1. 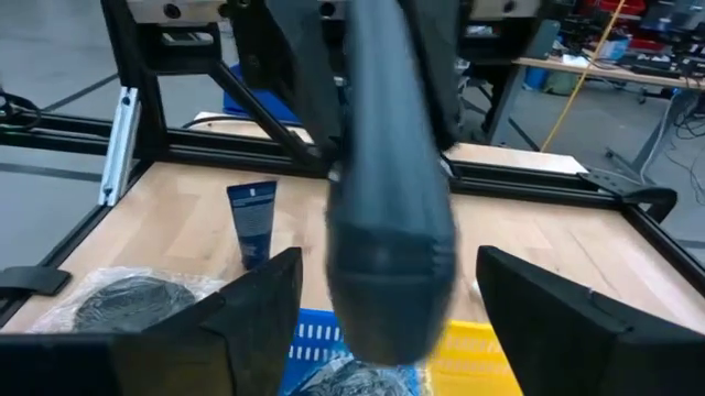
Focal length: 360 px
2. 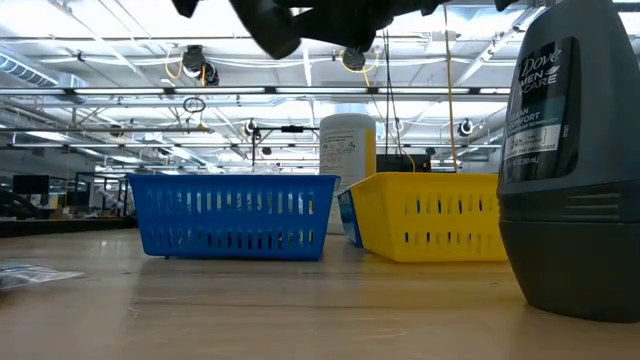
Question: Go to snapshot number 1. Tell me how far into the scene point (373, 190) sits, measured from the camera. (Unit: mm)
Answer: 99 millimetres

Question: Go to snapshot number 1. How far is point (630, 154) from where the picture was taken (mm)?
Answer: 2867 millimetres

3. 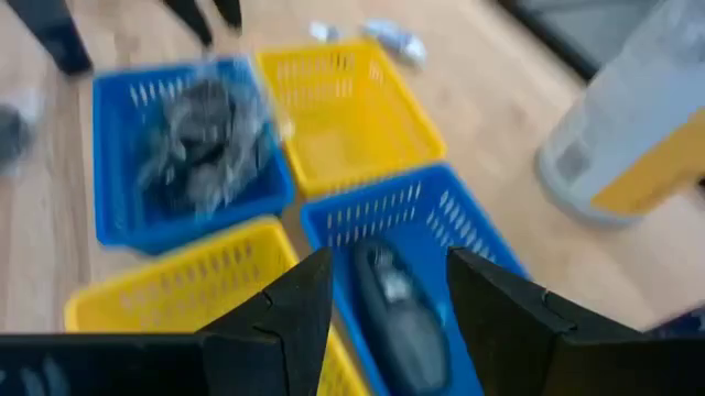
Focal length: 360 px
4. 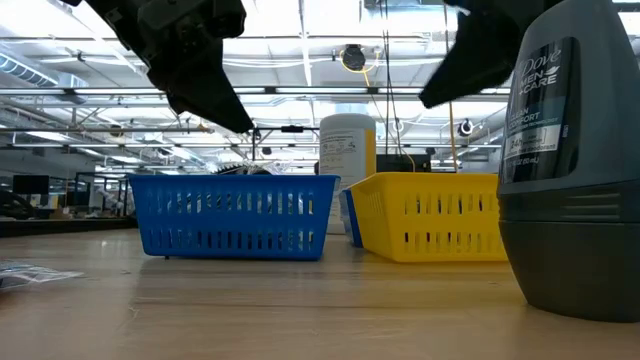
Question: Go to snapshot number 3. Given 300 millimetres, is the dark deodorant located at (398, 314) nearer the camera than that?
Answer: Yes

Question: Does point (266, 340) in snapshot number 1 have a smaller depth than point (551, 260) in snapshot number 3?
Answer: Yes

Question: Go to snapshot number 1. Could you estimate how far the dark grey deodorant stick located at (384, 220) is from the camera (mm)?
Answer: 97 millimetres

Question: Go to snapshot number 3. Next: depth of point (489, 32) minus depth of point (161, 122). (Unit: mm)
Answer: 229 millimetres

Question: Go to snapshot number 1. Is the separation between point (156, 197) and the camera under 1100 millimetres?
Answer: Yes

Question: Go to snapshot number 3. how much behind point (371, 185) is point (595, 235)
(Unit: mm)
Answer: 71 millimetres

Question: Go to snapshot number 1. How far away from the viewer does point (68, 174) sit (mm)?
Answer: 1797 millimetres

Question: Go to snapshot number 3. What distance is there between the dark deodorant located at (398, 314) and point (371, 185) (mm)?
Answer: 83 millimetres

